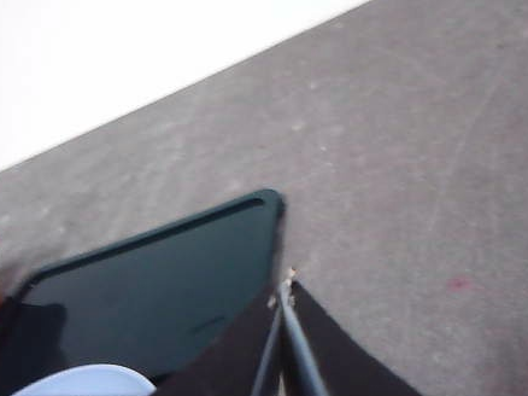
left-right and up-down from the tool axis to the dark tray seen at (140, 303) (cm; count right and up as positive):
[-10.3, -14.7]
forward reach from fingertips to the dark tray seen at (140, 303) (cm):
23.4
